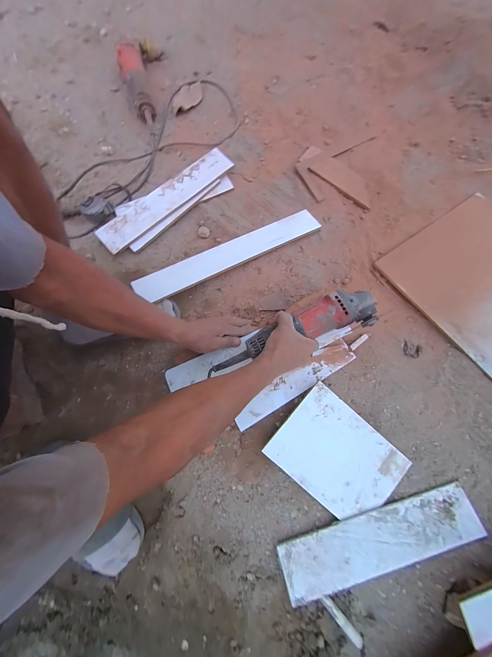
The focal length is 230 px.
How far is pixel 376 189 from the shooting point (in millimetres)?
666

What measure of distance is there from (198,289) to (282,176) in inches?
16.98

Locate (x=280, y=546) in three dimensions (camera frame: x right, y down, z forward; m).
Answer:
(0.064, 0.405, 0.427)

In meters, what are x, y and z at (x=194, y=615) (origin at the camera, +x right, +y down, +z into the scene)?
(-0.096, 0.534, 0.427)

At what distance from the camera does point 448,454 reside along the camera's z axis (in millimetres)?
477

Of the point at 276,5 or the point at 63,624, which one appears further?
the point at 276,5

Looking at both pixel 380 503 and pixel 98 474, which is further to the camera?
pixel 380 503

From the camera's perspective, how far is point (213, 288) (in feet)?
1.847

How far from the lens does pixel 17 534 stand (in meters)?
0.139

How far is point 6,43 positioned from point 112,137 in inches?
22.74

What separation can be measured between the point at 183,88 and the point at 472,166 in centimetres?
92.6

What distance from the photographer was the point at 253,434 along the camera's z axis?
495 mm

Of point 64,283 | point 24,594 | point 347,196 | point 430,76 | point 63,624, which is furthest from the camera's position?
point 430,76

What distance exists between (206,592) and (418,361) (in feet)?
2.105

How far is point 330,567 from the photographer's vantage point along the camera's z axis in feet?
1.361

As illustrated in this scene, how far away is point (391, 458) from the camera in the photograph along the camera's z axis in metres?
0.462

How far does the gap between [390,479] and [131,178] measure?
95.4 centimetres

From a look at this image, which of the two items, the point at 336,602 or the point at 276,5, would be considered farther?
the point at 276,5

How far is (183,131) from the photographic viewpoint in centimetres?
68.1

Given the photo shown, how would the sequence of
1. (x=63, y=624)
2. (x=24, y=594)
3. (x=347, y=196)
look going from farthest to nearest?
(x=347, y=196) > (x=63, y=624) > (x=24, y=594)

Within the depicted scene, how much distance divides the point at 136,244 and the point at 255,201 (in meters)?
0.337

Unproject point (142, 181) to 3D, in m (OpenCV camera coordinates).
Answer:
(-0.284, -0.401, 0.627)

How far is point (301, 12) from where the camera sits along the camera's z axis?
0.801 meters
